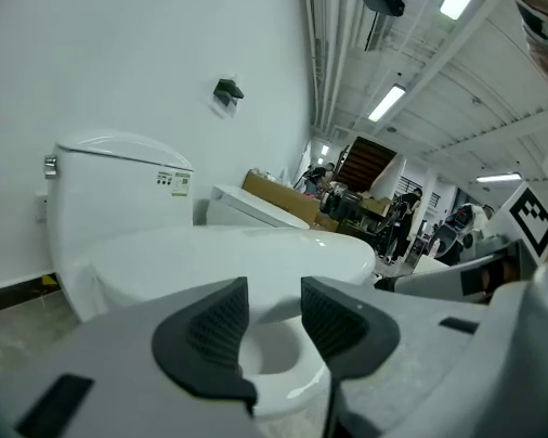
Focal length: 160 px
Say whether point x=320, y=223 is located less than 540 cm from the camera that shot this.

Yes.

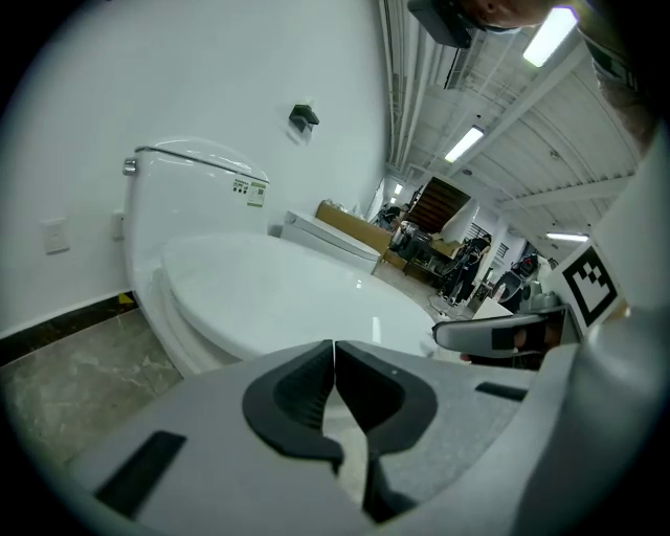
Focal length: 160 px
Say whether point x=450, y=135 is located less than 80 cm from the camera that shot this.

No.

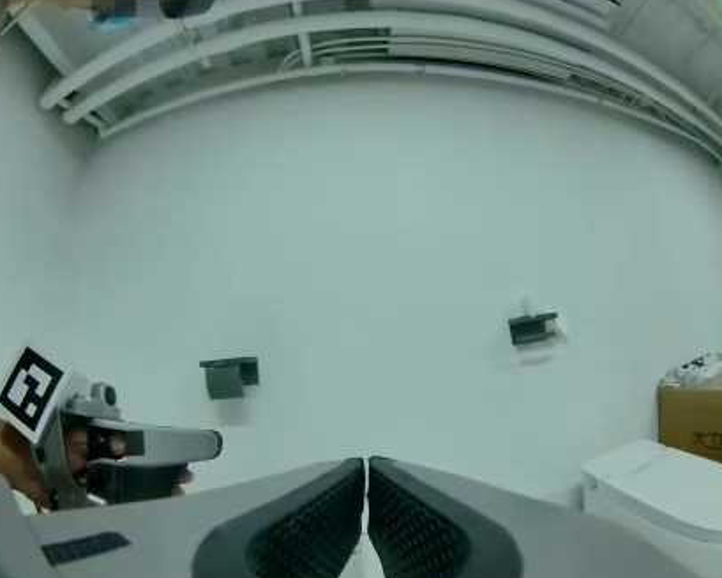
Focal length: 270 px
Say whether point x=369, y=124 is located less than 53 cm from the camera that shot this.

No.

